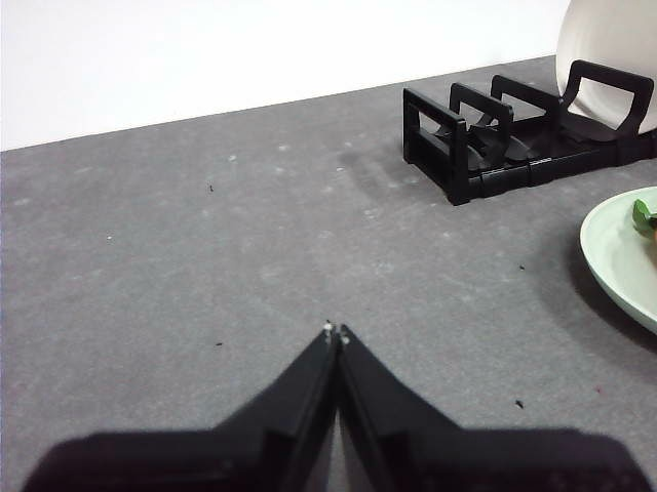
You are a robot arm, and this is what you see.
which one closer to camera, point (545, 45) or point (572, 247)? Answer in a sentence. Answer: The nearer one is point (572, 247).
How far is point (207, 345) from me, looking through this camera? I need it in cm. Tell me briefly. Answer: 30.8 cm from the camera.
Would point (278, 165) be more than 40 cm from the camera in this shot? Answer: yes
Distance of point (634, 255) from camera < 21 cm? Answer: no
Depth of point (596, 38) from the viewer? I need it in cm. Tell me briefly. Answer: Around 52.1 cm.
